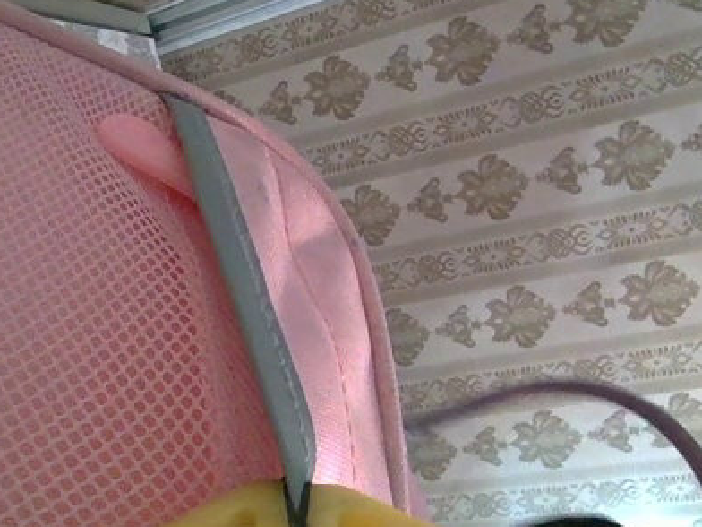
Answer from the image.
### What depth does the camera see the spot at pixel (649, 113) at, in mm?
Its depth is about 697mm.

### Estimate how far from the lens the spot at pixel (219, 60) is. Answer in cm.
Looks like 76.9cm.

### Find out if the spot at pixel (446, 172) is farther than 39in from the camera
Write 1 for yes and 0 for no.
0

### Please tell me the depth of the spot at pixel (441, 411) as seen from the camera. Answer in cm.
Looks like 80.2cm.

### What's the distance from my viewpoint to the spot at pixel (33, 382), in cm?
Looks like 11.7cm.

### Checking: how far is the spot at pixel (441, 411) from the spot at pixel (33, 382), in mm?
It's about 718mm.

